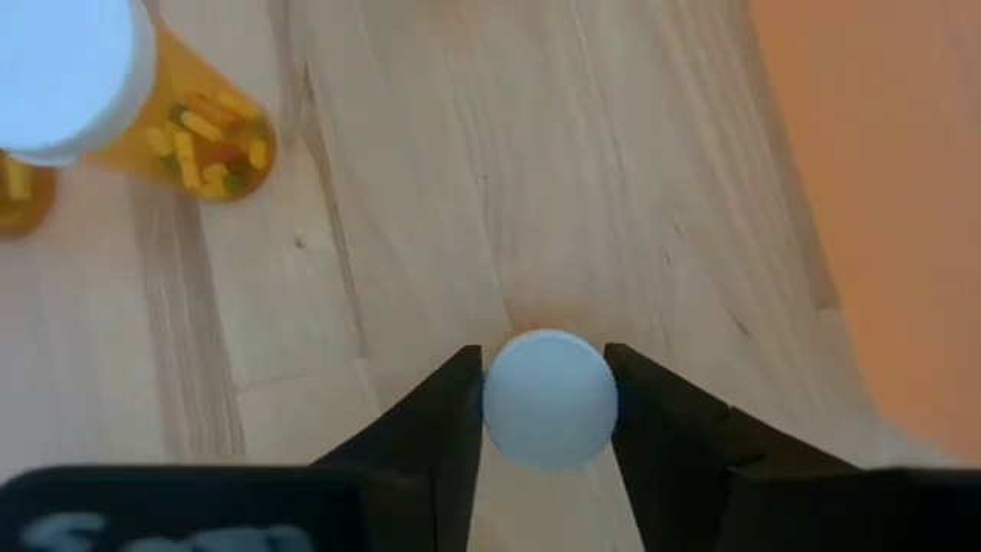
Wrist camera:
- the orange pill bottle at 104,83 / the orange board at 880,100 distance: 21cm.
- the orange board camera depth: 15cm.
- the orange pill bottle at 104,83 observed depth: 10cm.
